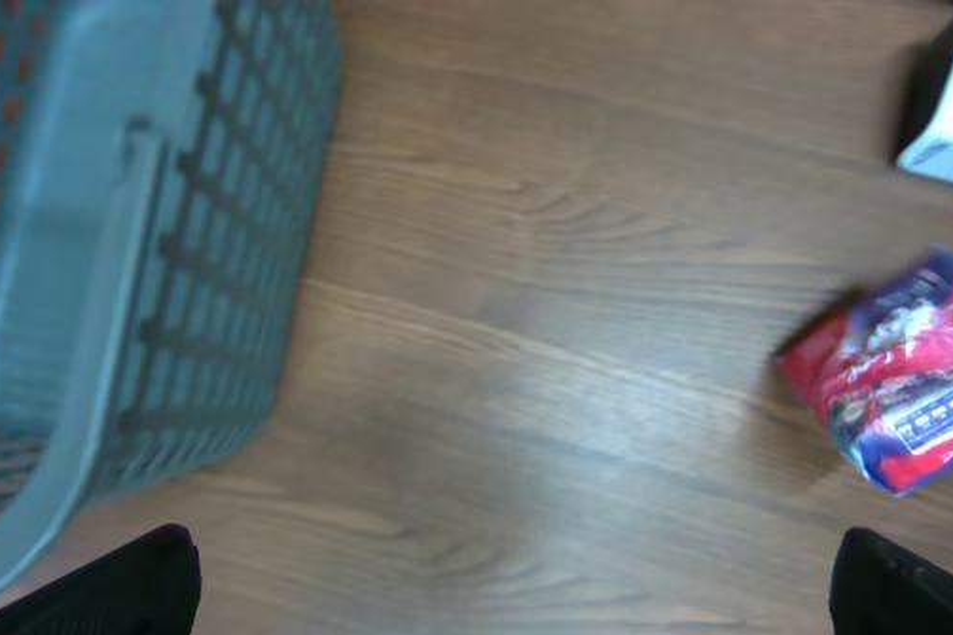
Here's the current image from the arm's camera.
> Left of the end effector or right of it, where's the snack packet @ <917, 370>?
right
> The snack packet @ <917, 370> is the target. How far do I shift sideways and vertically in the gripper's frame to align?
23.6 centimeters to the right, then 9.6 centimeters down
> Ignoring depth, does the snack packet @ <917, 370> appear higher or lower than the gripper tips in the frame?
higher
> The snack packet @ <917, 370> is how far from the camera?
34.9 centimeters
